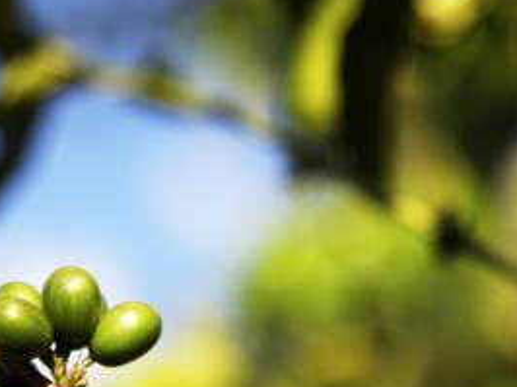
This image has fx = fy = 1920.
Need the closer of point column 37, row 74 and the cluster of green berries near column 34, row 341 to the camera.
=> That's the cluster of green berries near column 34, row 341.
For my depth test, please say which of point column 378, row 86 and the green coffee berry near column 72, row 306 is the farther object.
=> point column 378, row 86
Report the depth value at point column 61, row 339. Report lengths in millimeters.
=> Looks like 326 mm.
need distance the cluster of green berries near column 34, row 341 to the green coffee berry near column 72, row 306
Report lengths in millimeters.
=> That's roughly 12 mm.
